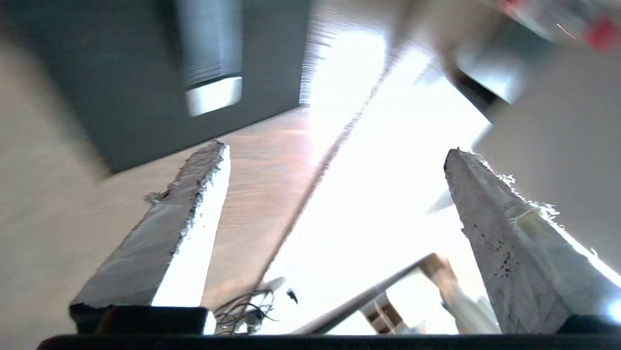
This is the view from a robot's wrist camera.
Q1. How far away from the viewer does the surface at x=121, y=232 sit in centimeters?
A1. 45.1 cm

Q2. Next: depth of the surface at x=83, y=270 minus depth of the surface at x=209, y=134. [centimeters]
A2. 23.4 cm

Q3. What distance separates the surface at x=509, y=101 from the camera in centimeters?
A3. 56.1 cm

